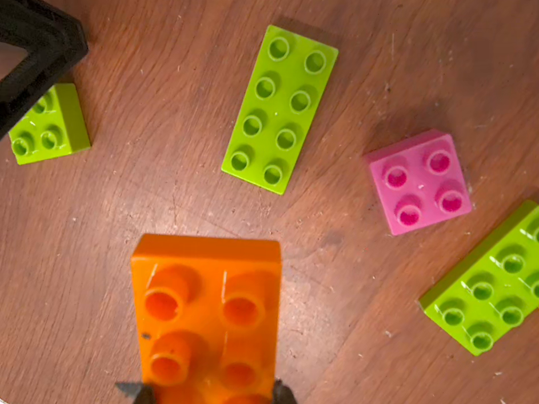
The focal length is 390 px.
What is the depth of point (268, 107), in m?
0.170
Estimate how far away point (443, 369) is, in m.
0.193
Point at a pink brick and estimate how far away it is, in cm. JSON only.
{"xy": [417, 176], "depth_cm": 15.4}
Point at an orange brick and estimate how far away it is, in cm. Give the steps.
Position in the image: (204, 283)
Edges: (141, 361), (274, 368)
Size in the image = √((274 - 141)² + (368 - 361)²) = 133 px
Actual size ≈ 3.1 cm
Distance from the camera = focal length · actual size / size in the image = 390 · 3.1 / 133 = 9.1 cm
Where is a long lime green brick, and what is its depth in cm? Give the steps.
Position in the image: (295, 62)
Edges: (244, 97), (311, 122)
Size in the image = √((311 - 244)² + (122 - 97)²) = 72 px
Actual size ≈ 3.1 cm
Distance from the camera = focal length · actual size / size in the image = 390 · 3.1 / 72 = 16.8 cm
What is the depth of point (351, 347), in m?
0.199
